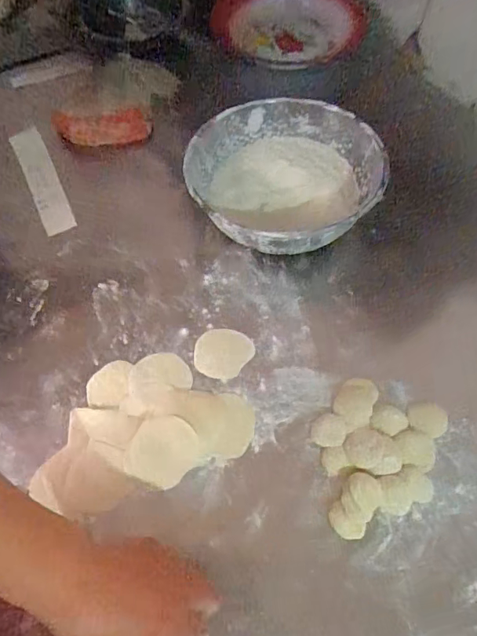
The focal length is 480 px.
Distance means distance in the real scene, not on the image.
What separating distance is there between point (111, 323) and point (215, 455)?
189 mm

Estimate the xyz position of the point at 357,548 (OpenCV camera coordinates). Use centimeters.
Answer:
(10.5, 20.2, 42.5)

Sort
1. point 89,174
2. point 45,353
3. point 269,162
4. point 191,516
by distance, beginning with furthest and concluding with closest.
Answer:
point 89,174 > point 269,162 > point 45,353 > point 191,516

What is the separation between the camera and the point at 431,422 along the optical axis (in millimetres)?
470

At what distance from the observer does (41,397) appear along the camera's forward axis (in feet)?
1.63

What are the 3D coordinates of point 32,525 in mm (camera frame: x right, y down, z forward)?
(-136, 137, 320)

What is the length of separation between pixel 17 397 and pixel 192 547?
0.777ft

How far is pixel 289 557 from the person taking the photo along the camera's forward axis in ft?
1.41

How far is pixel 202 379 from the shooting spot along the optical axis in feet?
1.66

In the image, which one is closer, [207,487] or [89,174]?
[207,487]

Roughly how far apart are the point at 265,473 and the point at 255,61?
0.61 meters

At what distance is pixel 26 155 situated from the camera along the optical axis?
2.168 ft

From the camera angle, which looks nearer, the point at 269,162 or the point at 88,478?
the point at 88,478

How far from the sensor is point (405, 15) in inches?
30.04

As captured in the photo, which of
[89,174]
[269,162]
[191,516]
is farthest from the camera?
[89,174]

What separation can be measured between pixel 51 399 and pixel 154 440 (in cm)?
12.1

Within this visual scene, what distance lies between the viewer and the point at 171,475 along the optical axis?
456mm

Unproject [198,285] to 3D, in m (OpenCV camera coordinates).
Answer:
(-0.047, -0.038, 0.567)

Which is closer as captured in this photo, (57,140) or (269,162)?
(269,162)

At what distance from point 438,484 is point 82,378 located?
0.36 metres

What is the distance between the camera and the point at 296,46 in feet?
2.45

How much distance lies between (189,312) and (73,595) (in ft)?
0.97

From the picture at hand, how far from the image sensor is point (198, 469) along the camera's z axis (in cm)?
46.0
